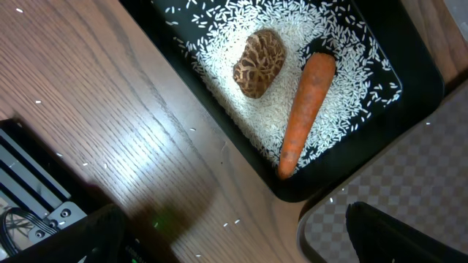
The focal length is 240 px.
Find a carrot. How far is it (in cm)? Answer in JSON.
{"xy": [320, 66], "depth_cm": 22.0}
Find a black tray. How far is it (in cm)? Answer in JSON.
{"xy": [384, 14], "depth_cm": 21.8}
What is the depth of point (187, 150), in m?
0.266
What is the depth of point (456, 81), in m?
0.254
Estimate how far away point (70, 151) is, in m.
0.265
